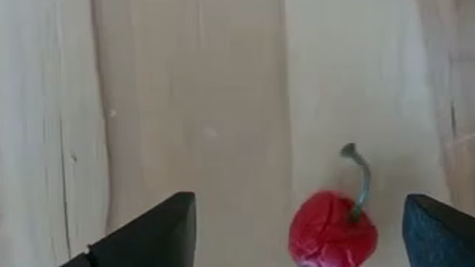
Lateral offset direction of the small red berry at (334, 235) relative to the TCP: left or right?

Right

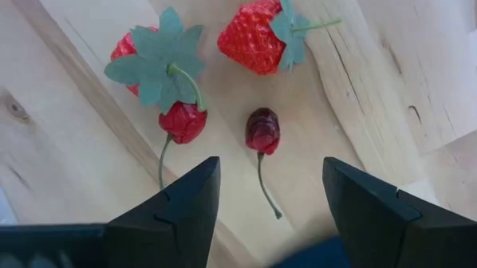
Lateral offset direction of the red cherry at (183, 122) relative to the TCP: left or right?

Left

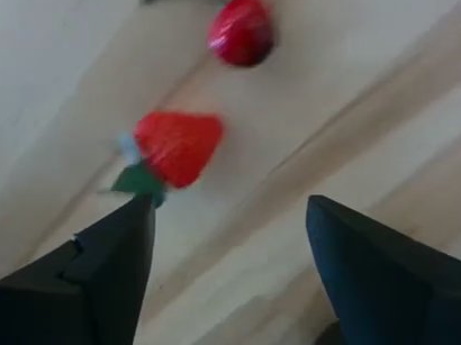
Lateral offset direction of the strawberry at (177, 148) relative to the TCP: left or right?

Left

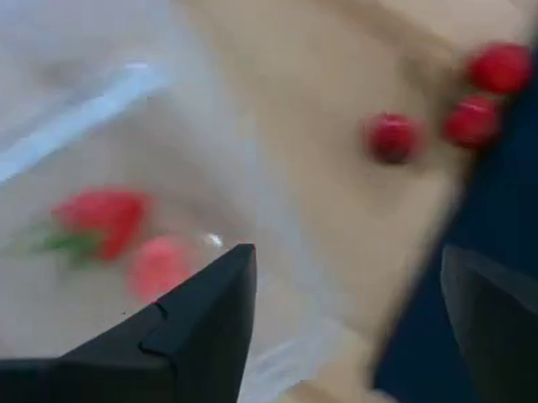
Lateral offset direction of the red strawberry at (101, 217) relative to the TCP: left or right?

Left

